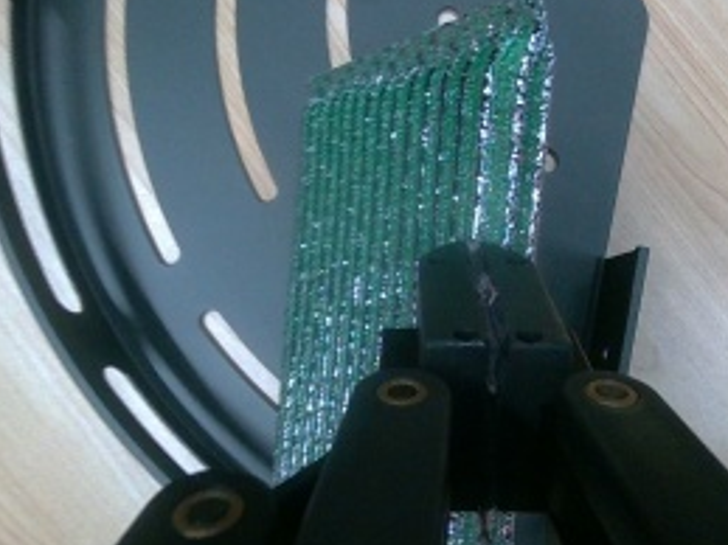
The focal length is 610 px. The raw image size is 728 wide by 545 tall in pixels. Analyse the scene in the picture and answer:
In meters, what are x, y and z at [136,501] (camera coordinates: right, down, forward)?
(-0.078, 0.079, 0.216)

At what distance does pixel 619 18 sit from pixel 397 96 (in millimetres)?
116

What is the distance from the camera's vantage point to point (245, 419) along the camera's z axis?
21.3 centimetres

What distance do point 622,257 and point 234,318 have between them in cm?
13.1

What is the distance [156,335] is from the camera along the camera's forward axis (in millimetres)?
216

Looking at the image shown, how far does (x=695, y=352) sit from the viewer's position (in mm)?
203

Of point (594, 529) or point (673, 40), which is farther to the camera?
point (673, 40)

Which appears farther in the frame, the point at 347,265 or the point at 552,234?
the point at 552,234

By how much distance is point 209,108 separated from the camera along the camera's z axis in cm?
22.1

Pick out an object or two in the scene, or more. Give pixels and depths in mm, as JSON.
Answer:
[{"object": "black quarter-round slotted tray", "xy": [68, 144], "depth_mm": 223}]

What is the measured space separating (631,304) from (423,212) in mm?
78

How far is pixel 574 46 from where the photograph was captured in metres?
0.211

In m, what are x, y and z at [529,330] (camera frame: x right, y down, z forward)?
(0.022, 0.008, 0.080)

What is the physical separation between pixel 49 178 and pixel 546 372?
20.0 centimetres

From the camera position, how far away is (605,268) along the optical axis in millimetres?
204

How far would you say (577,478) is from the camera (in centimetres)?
6.8

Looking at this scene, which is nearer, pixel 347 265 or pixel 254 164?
pixel 347 265

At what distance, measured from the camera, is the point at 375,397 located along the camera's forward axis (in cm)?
7.3
